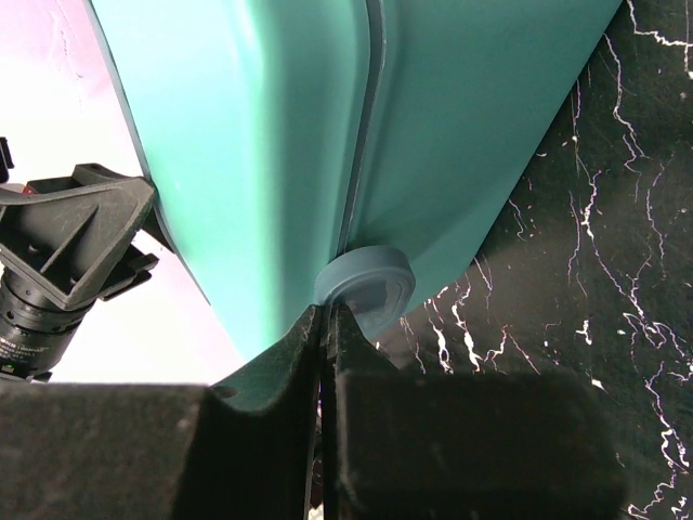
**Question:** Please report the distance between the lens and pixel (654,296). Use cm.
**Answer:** Pixel (654,296) sits about 19.3 centimetres away.

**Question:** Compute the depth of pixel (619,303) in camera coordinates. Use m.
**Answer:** Looks like 0.208 metres.

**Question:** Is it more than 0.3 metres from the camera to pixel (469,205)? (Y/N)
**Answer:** N.

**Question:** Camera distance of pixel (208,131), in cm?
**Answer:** It's 12.1 centimetres away.

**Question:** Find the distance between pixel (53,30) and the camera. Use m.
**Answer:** Pixel (53,30) sits about 0.504 metres away.

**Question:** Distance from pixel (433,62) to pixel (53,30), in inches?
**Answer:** About 23.3 inches apart.

